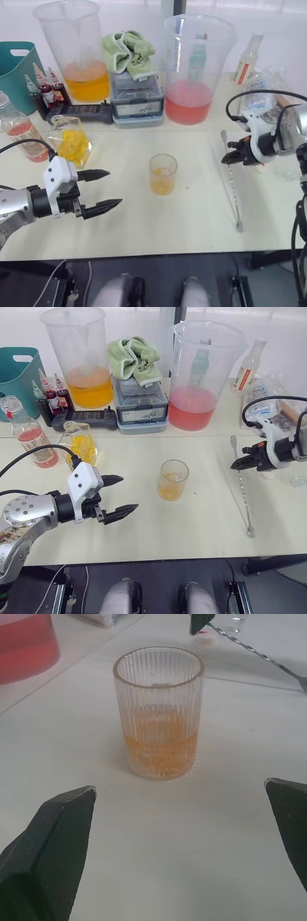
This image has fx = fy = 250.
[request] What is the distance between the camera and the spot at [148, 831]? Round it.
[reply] 0.19 meters
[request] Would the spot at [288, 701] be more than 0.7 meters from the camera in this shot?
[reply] No
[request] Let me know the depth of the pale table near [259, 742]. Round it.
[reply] 0.25 meters
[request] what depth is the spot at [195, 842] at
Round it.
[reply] 0.18 meters
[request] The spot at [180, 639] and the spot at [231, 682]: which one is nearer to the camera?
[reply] The spot at [231, 682]
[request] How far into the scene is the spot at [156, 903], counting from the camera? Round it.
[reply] 0.15 meters
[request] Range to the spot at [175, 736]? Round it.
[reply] 0.21 meters
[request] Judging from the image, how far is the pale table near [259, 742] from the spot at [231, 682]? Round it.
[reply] 0.12 meters
